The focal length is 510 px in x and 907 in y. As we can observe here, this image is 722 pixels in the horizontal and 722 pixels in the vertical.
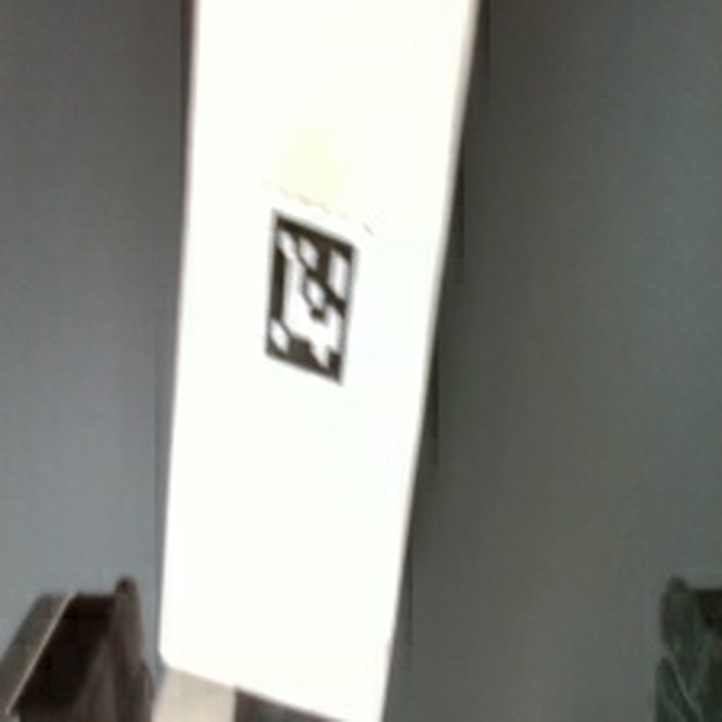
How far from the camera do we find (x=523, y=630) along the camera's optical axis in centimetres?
17.3

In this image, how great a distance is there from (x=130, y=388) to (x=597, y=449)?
14.7 cm

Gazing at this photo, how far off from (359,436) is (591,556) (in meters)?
0.106

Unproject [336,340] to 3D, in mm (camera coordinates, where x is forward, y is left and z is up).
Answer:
(98, 6, 2)

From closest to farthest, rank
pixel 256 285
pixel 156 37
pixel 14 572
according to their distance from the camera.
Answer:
pixel 256 285 < pixel 156 37 < pixel 14 572

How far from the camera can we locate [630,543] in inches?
6.64

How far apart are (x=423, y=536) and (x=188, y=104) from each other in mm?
103

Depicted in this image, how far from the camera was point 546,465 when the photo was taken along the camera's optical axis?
6.44 inches

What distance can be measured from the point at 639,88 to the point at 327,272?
0.105 meters

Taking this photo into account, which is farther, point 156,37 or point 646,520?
point 646,520

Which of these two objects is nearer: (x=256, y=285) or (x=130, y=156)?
(x=256, y=285)

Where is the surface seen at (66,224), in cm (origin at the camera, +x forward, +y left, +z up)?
(14.9, 8.7, 2.2)

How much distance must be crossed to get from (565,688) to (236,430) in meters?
0.133

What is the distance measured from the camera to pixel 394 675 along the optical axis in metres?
0.174

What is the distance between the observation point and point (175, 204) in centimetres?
14.8

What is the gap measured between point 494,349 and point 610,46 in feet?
0.190

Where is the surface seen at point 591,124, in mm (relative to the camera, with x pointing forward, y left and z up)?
(148, -65, 38)

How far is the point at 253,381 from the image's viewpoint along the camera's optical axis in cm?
9.9

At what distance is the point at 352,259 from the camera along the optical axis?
9.6 centimetres

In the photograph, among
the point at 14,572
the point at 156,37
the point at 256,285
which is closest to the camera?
the point at 256,285

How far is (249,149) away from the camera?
9.2cm

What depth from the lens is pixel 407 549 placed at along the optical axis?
0.547ft

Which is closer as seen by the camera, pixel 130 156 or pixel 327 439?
pixel 327 439
